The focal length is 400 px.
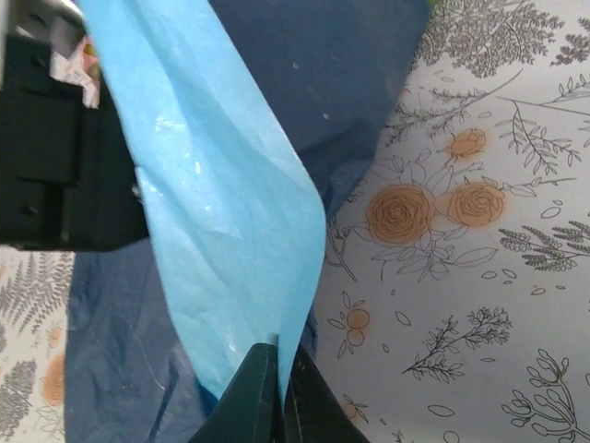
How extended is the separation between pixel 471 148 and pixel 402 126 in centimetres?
4.6

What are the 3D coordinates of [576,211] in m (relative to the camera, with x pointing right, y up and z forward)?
(0.133, 0.005, 0.192)

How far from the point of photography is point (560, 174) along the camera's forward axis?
0.664ft

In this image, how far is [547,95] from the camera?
0.223 m

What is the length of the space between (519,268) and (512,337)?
33mm

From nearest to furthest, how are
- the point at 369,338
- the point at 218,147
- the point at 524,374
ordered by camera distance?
the point at 218,147, the point at 524,374, the point at 369,338

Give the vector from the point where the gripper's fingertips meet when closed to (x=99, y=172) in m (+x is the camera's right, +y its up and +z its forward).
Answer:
(-0.060, 0.051, 0.029)

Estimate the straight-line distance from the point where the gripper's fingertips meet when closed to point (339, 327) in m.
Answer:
0.130

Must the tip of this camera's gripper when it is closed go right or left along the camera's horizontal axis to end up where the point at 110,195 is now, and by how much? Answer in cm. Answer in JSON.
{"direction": "left", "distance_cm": 5.7}

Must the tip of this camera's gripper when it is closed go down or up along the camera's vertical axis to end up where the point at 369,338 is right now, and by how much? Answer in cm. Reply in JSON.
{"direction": "down", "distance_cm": 2.7}

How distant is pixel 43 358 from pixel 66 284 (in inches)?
2.59

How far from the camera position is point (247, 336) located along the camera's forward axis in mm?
106

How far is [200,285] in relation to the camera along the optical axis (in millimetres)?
111

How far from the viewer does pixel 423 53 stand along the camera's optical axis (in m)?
0.276

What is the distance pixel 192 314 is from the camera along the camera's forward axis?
0.115 m

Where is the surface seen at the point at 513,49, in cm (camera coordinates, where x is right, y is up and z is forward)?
(13.2, 10.4, 24.6)

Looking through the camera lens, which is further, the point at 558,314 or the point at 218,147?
the point at 558,314

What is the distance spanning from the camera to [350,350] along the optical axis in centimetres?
21.2

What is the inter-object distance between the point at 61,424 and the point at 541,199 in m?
0.349

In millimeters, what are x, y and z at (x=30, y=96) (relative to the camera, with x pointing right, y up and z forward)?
(-79, 37, 114)

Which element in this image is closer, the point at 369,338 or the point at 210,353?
the point at 210,353

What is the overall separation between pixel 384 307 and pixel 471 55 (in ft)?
0.559

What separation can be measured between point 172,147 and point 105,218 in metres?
0.040

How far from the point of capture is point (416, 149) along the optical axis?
24.6 centimetres

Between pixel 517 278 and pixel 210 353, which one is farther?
pixel 517 278

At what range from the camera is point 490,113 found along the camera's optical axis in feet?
0.768

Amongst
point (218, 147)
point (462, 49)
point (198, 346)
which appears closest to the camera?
point (218, 147)
